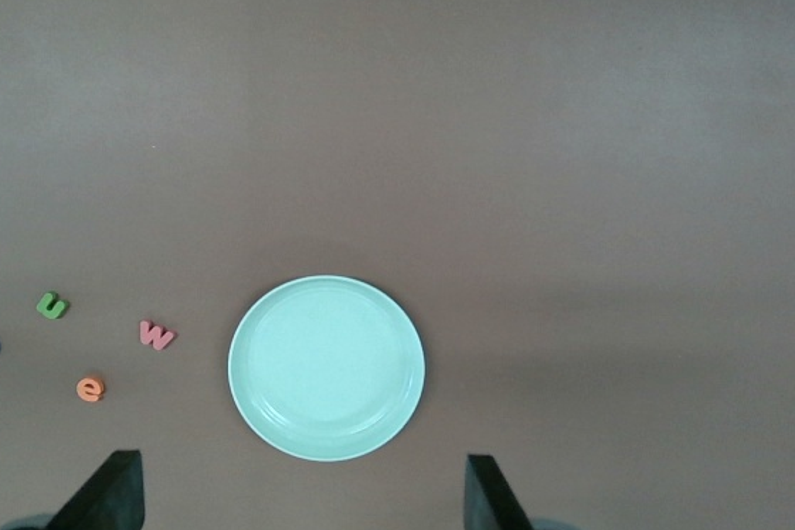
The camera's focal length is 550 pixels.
Robot, how far are your fingertips from the blue plate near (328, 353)? -> about 0.410 m
